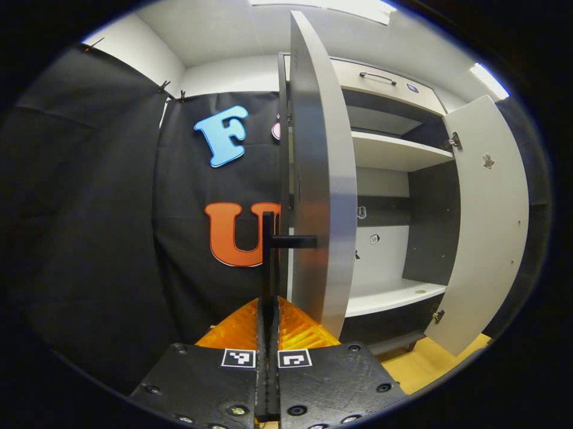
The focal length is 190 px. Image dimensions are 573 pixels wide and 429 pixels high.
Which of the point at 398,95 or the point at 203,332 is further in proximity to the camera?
the point at 203,332

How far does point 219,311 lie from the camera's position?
0.70 meters

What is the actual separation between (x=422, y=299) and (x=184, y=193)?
0.93m

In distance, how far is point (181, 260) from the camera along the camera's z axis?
68.5 cm

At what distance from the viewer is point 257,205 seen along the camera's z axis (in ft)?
2.48

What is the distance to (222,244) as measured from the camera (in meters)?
0.72

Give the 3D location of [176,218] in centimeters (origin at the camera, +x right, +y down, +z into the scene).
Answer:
(-44.7, 1.7, 69.2)

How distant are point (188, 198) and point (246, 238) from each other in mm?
309

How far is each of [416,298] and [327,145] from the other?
19.93 inches

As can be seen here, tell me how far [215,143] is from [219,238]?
47.1cm

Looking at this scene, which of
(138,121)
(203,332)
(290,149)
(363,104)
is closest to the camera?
(290,149)

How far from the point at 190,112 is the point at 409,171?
1.02 m

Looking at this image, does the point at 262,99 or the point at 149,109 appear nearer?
the point at 149,109

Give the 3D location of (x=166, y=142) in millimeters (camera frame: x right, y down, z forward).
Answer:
(-542, -380, 691)

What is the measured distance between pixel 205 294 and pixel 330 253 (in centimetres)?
78.4

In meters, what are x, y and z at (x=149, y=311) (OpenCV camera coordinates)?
(-0.542, 0.448, 0.527)

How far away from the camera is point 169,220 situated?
2.241ft

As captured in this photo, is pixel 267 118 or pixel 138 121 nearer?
pixel 138 121

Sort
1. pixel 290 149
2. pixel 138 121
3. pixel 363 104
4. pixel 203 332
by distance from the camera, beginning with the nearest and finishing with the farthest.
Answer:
pixel 290 149 → pixel 363 104 → pixel 138 121 → pixel 203 332

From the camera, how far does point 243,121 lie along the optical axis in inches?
30.32

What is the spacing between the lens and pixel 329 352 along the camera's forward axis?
6.2 cm

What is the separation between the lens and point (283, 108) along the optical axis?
304 mm

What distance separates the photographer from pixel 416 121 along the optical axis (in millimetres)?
444
